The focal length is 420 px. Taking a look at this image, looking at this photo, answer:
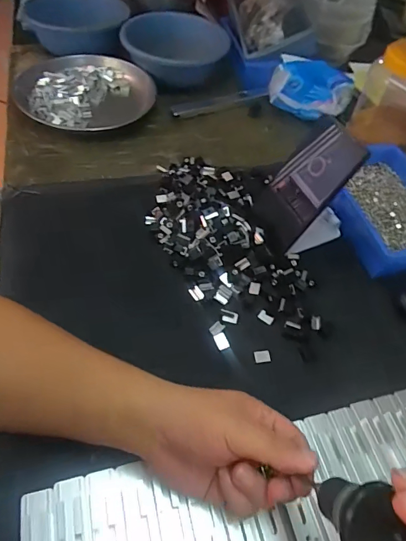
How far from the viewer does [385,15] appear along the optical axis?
1067 mm

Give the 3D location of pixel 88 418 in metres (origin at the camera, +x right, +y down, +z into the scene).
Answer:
(-0.093, 0.120, 0.353)

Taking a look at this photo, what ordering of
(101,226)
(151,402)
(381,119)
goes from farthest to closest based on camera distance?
(381,119) > (101,226) > (151,402)

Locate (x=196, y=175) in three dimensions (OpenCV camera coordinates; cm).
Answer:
(-0.9, -13.8, 60.9)

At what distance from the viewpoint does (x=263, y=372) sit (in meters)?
0.45

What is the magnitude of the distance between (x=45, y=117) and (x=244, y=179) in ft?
1.12

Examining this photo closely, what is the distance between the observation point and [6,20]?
1101 mm

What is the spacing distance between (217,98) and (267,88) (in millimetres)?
94

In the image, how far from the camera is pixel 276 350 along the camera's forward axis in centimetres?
46.3

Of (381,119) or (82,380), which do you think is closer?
(82,380)

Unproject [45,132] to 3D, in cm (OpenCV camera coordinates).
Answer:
(-25.3, -22.3, 67.6)

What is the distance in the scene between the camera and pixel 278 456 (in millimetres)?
303

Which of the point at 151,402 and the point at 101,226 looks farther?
the point at 101,226

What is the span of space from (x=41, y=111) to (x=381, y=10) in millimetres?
921

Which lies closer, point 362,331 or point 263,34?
point 362,331

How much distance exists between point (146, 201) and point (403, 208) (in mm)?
356

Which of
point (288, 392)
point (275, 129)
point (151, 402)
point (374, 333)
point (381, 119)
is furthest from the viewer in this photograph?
point (275, 129)

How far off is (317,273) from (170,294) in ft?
0.60

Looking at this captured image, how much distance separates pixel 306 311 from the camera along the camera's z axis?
0.49 m

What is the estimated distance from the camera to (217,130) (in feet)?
2.33

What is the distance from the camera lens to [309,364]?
0.46m

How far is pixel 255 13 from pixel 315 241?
46.0 centimetres

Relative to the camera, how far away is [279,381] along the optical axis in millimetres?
444
